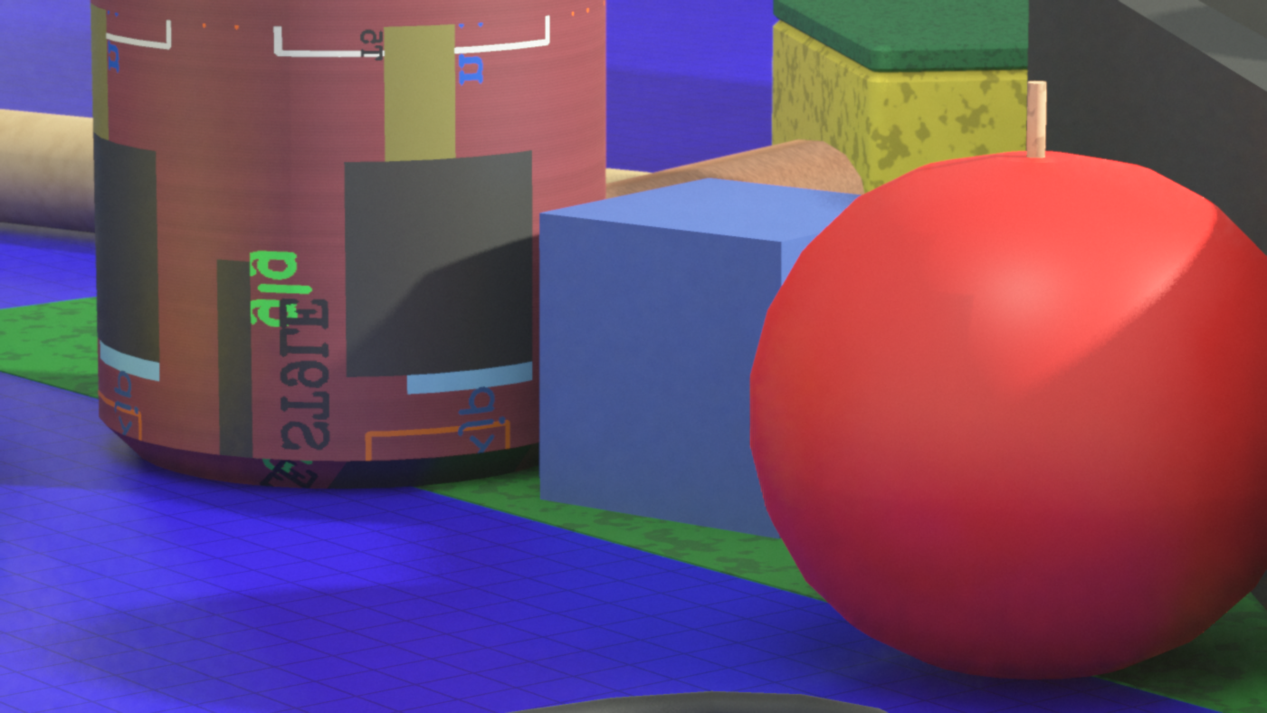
Prompt: I'm trying to tell which is farther from the camera, pixel column 169, row 462 or pixel column 1233, row 432.
Response: Pixel column 169, row 462.

Prompt: From where the camera stands, is pixel column 828, row 396 or pixel column 288, row 489 closer?
Response: Pixel column 828, row 396.

Prompt: I'd like the distance from the camera to pixel column 746, row 317.
Response: Roughly 69.4 cm.

Prompt: depth of pixel column 354, row 515
Response: Roughly 71.4 cm.

Prompt: Give me the depth of pixel column 879, row 462.
Response: Roughly 58.5 cm.

